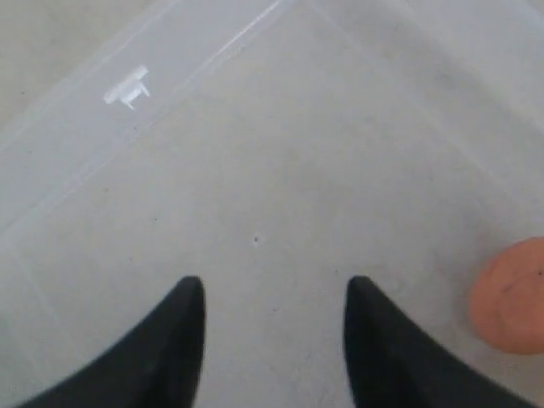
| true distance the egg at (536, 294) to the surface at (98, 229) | 9 inches |
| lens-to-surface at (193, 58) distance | 12 inches |
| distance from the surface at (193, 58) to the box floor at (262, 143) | 3 inches |
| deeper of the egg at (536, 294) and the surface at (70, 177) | The surface at (70, 177) |
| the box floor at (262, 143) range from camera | 11 inches |
